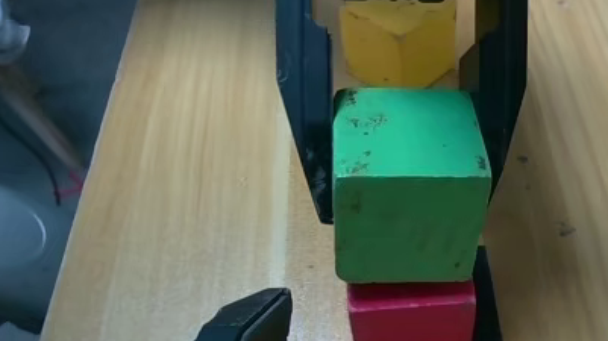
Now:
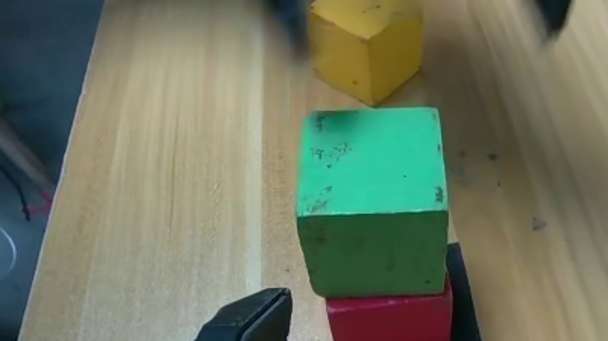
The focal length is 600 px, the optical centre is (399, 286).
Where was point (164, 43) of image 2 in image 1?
[197, 34]
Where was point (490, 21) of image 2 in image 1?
hidden
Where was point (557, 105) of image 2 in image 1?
[590, 109]
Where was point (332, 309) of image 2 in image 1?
[353, 308]
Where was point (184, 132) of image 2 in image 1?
[213, 124]
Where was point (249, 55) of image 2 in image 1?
hidden
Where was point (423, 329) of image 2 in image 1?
[445, 333]
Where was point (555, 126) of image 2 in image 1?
[587, 130]
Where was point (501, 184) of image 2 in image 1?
[529, 187]
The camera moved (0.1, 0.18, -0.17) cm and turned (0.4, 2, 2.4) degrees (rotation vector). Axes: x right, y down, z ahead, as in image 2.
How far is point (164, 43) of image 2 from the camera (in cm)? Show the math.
Same point in image 1: (197, 34)
Lens distortion: small
With the camera's turn undone = (197, 34) rotated by (-0.4, -2, -2.4) degrees = (164, 45)
Shift in y = 45 - 43 = 2 px, too small to triangulate
Depth by eye: about 31.6 cm
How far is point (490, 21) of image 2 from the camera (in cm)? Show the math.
Same point in image 1: hidden, so can't triangulate
Depth by eye: about 32.6 cm
